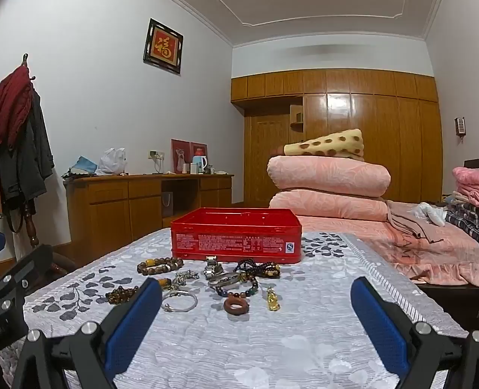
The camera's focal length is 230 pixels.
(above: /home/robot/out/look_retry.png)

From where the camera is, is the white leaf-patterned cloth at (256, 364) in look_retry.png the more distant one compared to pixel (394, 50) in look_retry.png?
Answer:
No.
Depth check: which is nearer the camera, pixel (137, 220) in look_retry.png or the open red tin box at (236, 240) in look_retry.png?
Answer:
The open red tin box at (236, 240) in look_retry.png.
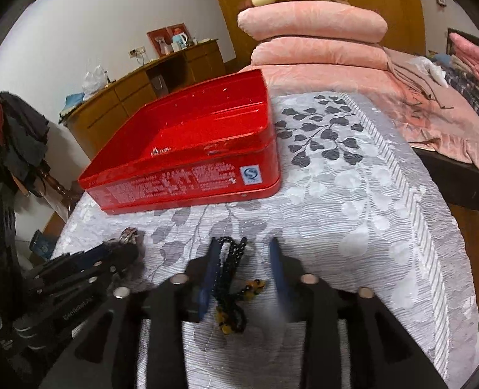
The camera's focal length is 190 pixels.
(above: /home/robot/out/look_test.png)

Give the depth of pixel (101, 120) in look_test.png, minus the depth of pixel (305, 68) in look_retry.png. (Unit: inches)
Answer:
-89.1 inches.
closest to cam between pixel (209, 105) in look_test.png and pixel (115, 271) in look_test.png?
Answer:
Pixel (115, 271) in look_test.png.
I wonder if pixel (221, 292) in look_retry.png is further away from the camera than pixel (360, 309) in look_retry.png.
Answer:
Yes.
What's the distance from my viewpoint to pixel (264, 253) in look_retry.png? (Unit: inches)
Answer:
Approximately 15.8 inches.
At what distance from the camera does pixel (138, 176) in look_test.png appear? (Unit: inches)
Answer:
Approximately 6.6 inches.
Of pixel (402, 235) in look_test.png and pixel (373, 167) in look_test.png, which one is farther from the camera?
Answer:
Pixel (373, 167) in look_test.png.
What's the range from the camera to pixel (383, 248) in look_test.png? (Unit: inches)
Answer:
Approximately 4.4 inches.
